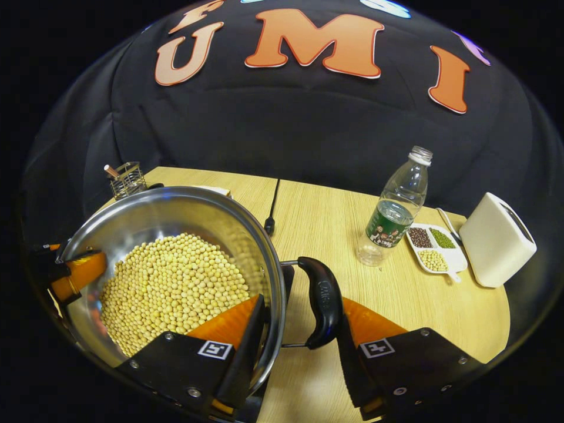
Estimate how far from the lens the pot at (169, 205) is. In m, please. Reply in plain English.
From where the picture was taken, the pot at (169, 205) is about 0.185 meters away.
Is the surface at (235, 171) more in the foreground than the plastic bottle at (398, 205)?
No
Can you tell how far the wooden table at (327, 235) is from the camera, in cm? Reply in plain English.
The distance from the camera to the wooden table at (327, 235) is 33.2 centimeters.
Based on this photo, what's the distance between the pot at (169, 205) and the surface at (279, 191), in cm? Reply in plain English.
The straight-line distance between the pot at (169, 205) and the surface at (279, 191) is 28.6 centimeters.
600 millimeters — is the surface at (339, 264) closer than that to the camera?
Yes
